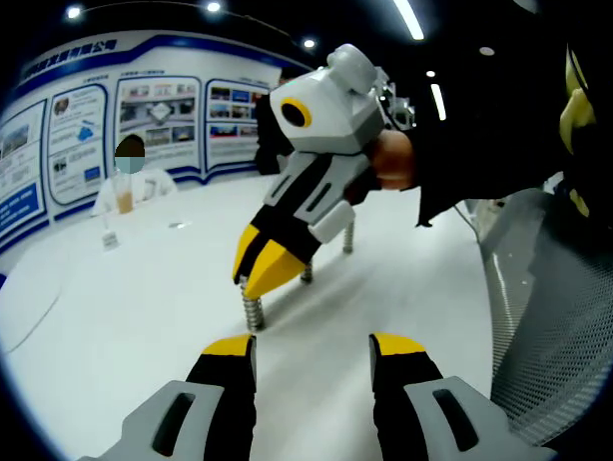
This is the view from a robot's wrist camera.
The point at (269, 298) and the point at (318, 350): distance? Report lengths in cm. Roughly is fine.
8
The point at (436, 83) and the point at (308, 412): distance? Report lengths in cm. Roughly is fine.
489
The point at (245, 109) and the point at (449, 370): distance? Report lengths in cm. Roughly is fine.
287
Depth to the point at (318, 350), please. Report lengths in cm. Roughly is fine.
15
